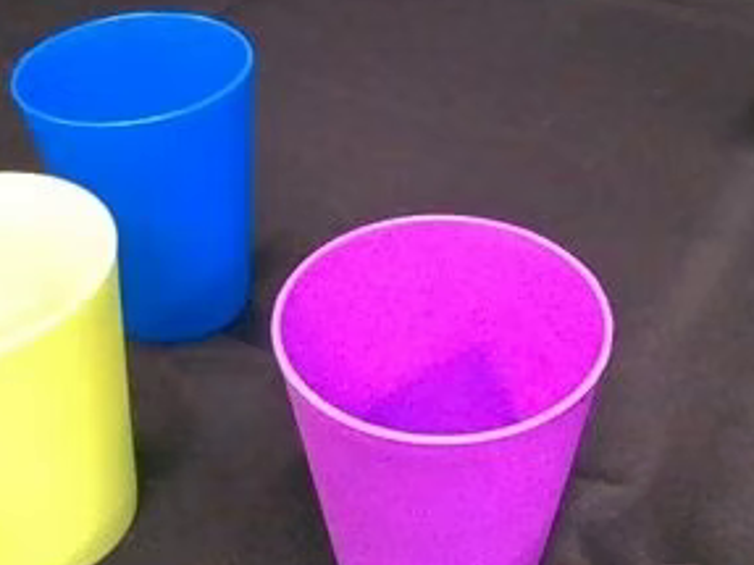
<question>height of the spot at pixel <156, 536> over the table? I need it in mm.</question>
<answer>Its height is 0 mm.</answer>
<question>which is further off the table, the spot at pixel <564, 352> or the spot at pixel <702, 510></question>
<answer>The spot at pixel <564, 352> is higher.</answer>
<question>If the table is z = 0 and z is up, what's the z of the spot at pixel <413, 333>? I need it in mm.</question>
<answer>Its height is 54 mm.</answer>
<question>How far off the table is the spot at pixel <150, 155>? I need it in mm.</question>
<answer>It's 71 mm up.</answer>
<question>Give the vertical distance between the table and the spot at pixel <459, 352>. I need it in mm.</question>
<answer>Its height is 48 mm.</answer>
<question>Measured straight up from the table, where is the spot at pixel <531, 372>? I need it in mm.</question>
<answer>Its height is 50 mm.</answer>
